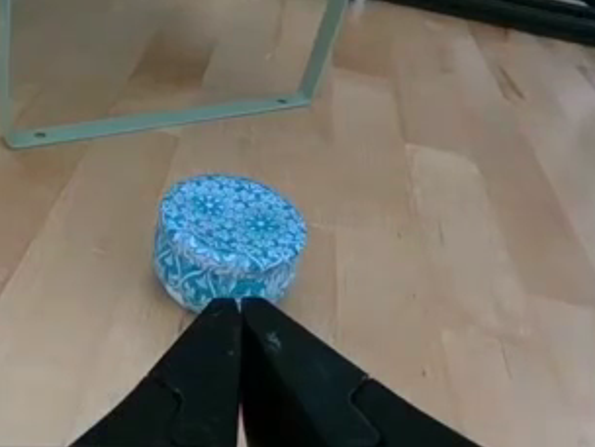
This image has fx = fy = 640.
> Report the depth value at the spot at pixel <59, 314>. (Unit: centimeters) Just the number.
24
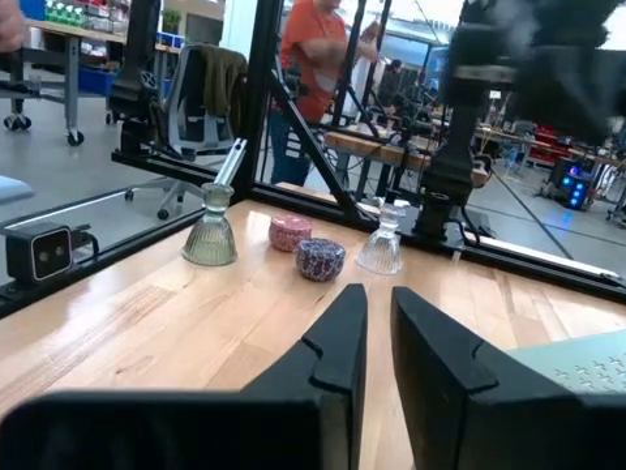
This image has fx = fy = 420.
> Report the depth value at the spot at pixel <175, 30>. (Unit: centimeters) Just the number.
416
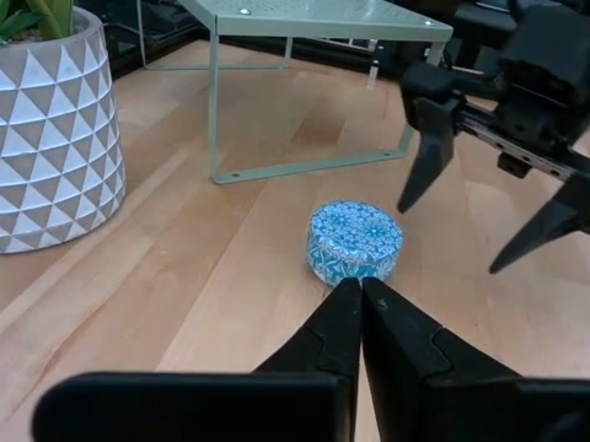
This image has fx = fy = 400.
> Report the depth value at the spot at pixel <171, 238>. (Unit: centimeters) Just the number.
29
